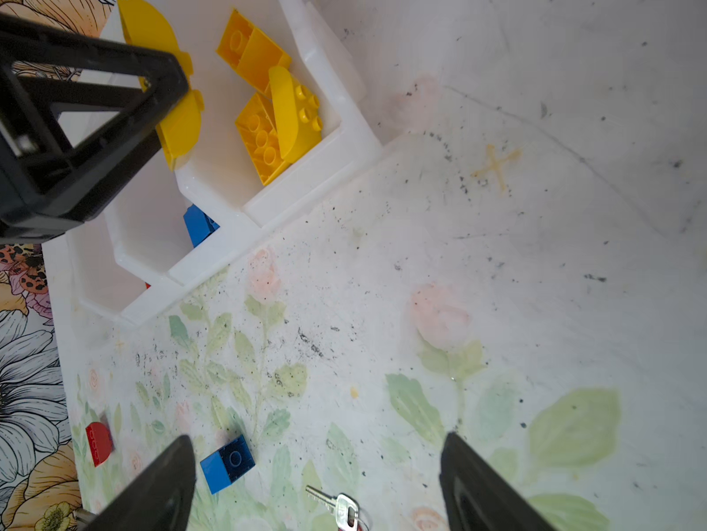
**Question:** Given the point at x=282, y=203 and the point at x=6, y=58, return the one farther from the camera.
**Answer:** point at x=282, y=203

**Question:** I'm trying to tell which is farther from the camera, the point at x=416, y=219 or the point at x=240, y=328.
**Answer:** point at x=240, y=328

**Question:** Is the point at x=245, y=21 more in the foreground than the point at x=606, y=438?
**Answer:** no

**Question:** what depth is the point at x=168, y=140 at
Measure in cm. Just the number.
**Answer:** 13.9

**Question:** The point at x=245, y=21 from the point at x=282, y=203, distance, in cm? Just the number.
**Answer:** 12.8

